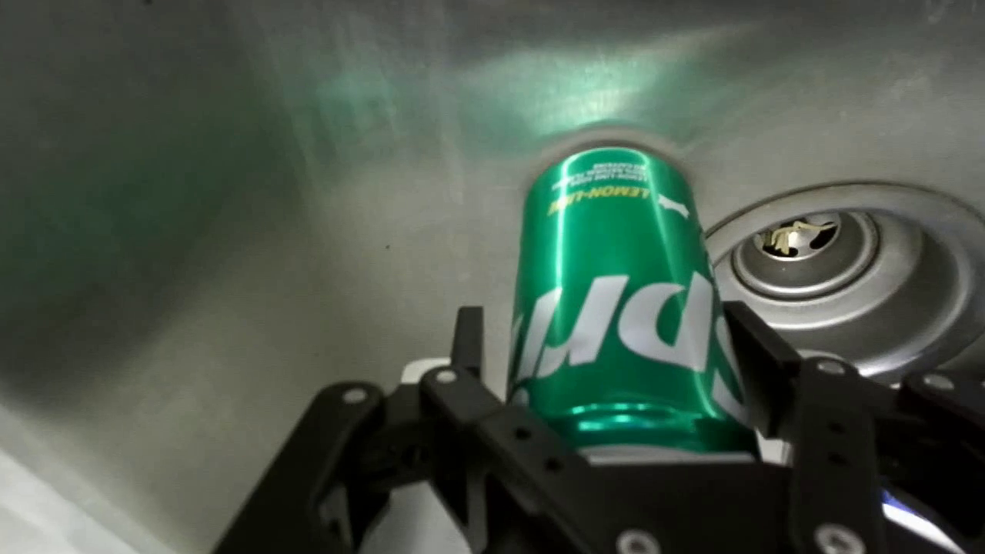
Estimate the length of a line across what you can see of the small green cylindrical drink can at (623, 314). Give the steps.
Real size ≈ 5.4 cm
Endpoints: (513, 342), (717, 291)
Apparent size = √((717 − 513)² + (342 − 291)²) = 210 px
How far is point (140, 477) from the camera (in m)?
0.117
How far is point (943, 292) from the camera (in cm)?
21.0
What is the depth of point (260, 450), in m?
0.156
